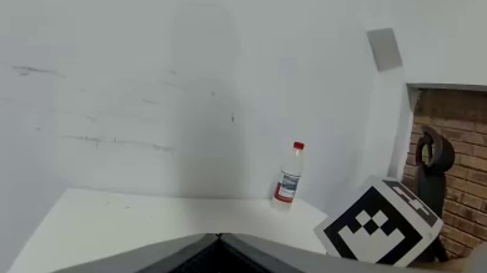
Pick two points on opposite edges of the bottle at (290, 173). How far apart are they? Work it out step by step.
Real span ≈ 21.7 cm
Endpoints: (281, 206), (299, 142)
Apparent span = √((299 − 281)² + (206 − 142)²) = 66 px
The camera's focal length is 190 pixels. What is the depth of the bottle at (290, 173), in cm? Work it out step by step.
Depth = focal length × real span / apparent span = 190 × 21.7 / 66 = 62.5 cm
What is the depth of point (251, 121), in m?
0.607
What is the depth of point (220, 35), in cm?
52.6
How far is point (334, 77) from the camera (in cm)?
72.9
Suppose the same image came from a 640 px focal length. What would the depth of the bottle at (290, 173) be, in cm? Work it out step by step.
Depth = focal length × real span / apparent span = 640 × 21.7 / 66 = 210.4 cm
